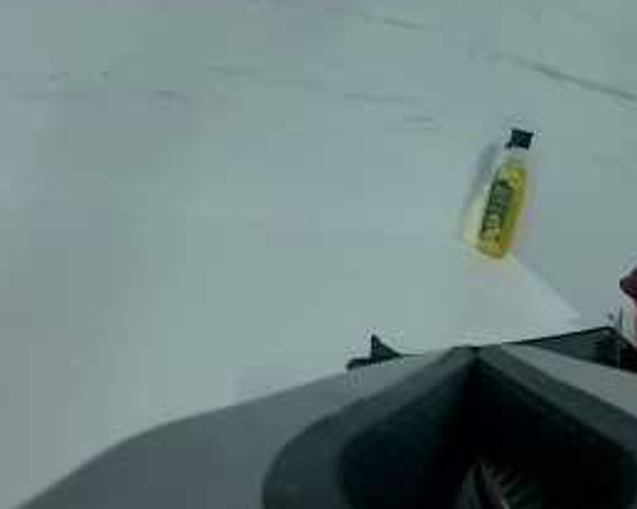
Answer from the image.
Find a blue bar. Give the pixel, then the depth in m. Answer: I don't see the blue bar anywhere in the frame.
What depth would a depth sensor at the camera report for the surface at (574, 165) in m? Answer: Maybe 0.559 m.
